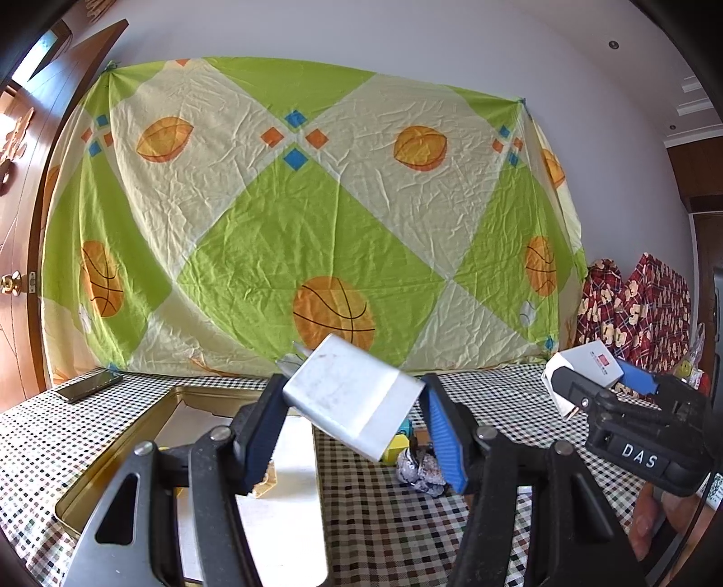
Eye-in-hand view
Estimate depth: point <285, 281>.
18.9in
Need depth of point <298, 176> from the camera.
18.5in
Looking at this photo, what's the depth of point <286, 305>?
19.1in
Could you estimate how far point <248, 351> is from the camera?
19.7in
Any idea how far point <410, 109> is from point <265, 234>?
17.3in
Would point <319, 319> be more than 12in from the camera in this shot? (yes/no)
yes
I'd like to know the distance between point <298, 176> and point <286, 305>.
9.5in
Depth of point <265, 234> from the viewer?
18.2in
